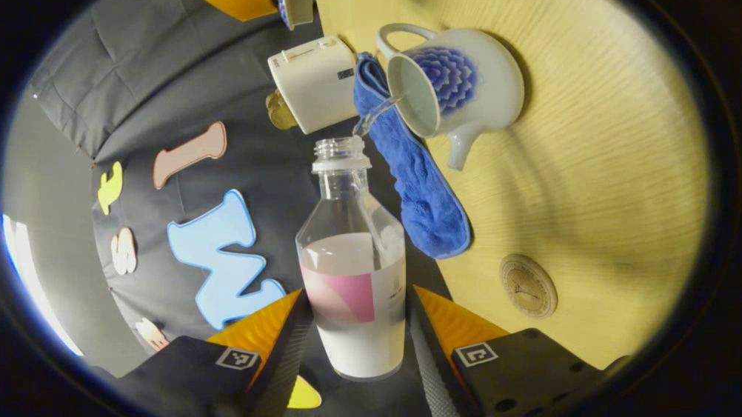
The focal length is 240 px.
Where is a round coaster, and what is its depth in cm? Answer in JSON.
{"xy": [528, 285], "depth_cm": 18.9}
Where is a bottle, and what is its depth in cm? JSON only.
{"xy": [352, 260], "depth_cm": 10.1}
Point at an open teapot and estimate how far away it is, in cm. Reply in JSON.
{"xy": [460, 86], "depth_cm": 11.1}
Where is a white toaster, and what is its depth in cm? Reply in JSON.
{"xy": [315, 82], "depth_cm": 42.3}
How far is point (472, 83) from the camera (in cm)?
11.1
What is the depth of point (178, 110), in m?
0.603
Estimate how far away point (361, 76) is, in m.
0.326
